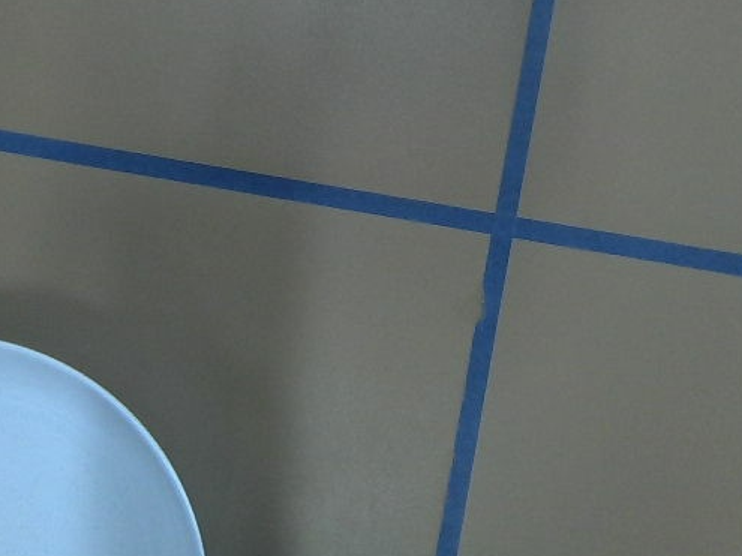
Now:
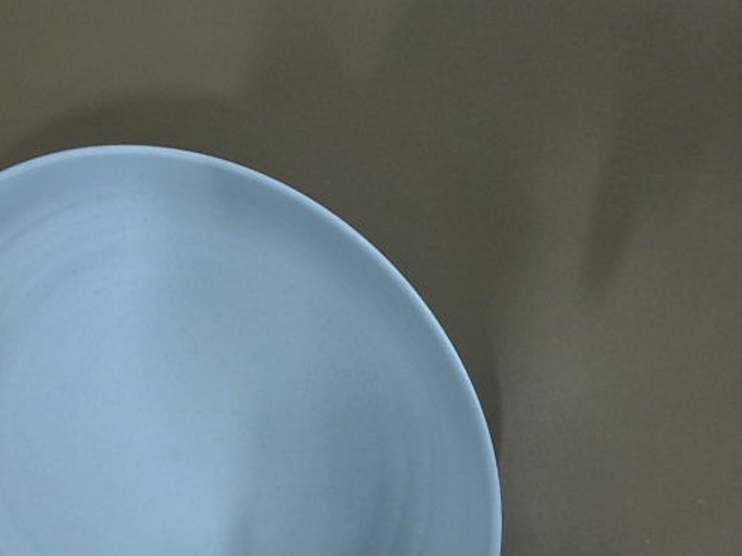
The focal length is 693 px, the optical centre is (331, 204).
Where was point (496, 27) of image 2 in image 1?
[196, 235]
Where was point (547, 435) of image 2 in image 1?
[255, 516]
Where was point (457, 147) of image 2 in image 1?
[177, 316]
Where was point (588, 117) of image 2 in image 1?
[260, 291]
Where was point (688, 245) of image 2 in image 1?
[331, 371]
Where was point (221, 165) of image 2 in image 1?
[1, 343]
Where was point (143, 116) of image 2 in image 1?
out of view
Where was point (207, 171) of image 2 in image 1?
out of view
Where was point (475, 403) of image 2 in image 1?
[186, 497]
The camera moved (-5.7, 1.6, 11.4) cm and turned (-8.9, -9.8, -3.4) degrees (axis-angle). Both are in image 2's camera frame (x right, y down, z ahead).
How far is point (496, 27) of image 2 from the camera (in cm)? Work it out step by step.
Match in image 1: (196, 235)
Lens distortion: small
Without the rotation = (196, 235) rotated by (8.9, 9.8, 3.4) degrees = (318, 123)
Disparity in x = 318 - 496 = -178 px
Pixels from centre = 318 - 331 = -13 px
Depth = (focal length * move right - pixels from centre * move ahead) / disparity = (693 * (-5.7) - (-13) * 11.4) / (-178) = (-3950.1 - (-148.2)) / (-178) = -3801.9 / (-178) = 21.4 cm
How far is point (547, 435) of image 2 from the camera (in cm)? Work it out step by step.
Match in image 1: (255, 516)
Lens distortion: small
Without the rotation = (255, 516) rotated by (8.9, 9.8, 3.4) degrees = (361, 391)
Disparity in x = 361 - 547 = -186 px
Pixels from centre = 361 - 331 = 30 px
Depth = (focal length * move right - pixels from centre * move ahead) / disparity = (693 * (-5.7) - 30 * 11.4) / (-186) = (-3950.1 - 342) / (-186) = -4292.1 / (-186) = 23.1 cm
